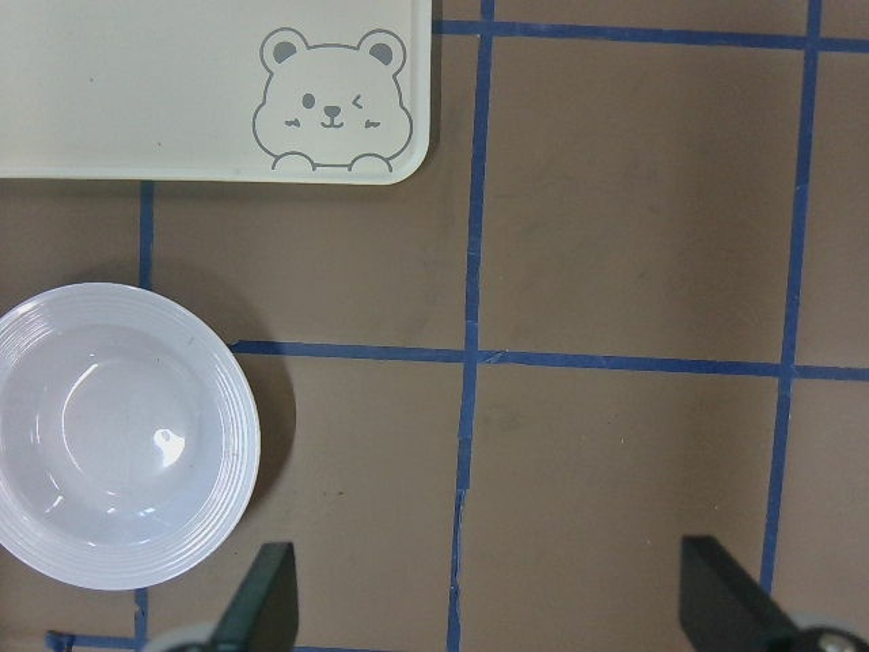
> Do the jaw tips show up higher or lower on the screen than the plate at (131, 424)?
Lower.
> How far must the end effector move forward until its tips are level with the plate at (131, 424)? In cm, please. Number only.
31.4
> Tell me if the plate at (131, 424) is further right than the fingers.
No.
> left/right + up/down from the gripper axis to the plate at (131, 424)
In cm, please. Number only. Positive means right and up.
[-24.5, -4.6]
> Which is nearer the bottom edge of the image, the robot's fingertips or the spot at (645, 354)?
The robot's fingertips.
